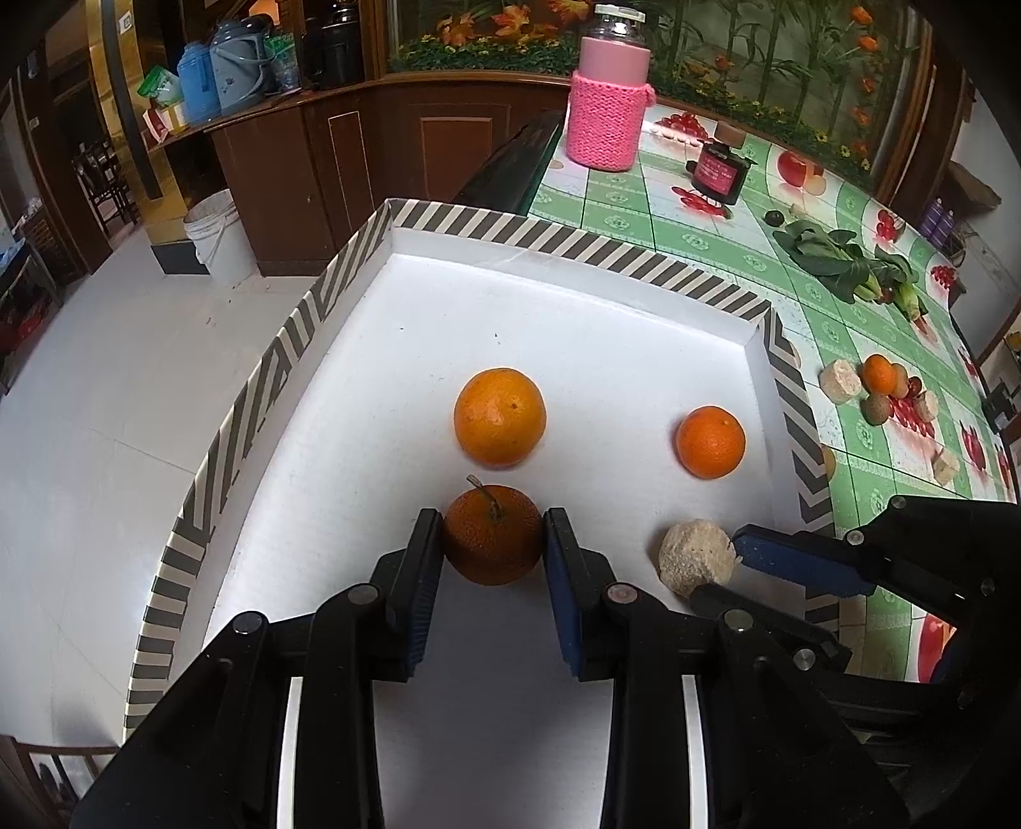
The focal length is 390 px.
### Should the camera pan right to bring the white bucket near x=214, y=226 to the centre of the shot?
no

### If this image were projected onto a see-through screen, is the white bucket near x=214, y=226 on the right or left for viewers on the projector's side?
left

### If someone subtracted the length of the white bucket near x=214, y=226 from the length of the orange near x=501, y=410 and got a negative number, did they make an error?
no

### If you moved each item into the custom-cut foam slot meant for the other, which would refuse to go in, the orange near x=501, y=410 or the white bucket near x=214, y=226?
the white bucket

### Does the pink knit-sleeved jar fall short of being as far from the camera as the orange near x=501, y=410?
no

